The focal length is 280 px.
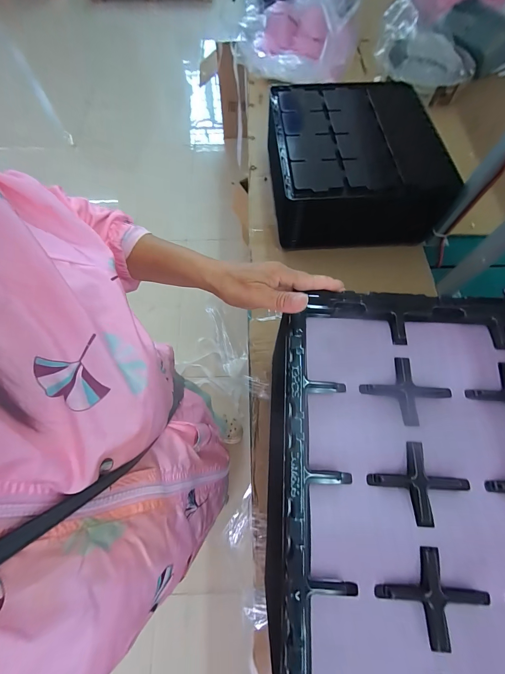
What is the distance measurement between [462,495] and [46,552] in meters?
0.318

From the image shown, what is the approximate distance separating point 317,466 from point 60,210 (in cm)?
31.5

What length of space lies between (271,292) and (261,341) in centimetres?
30.4

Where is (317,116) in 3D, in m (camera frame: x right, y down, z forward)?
(0.146, -0.495, 0.635)

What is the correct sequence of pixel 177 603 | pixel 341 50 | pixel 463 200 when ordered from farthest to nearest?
pixel 177 603 → pixel 341 50 → pixel 463 200

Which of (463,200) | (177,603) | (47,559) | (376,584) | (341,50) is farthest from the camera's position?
(177,603)

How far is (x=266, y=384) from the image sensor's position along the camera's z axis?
53.6cm

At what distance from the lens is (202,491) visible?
35.6 cm

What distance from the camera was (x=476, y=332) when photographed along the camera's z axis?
304mm

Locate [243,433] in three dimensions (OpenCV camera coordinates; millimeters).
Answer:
(-38, 402, 1179)

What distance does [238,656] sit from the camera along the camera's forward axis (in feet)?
3.056

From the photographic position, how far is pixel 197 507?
337mm

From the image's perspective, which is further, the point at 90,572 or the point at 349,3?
the point at 349,3

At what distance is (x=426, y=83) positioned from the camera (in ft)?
2.995

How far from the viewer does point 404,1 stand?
0.798m

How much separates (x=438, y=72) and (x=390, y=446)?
3.958 ft

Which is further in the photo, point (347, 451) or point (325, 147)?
point (325, 147)

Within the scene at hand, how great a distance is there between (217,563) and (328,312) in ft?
3.765

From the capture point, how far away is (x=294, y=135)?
0.616 metres

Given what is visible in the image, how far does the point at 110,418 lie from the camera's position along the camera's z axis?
0.597 ft

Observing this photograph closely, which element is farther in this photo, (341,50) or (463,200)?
(341,50)

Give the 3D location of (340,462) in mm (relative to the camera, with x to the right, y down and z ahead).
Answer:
(81, 116, 261)

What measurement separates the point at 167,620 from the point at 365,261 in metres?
1.413
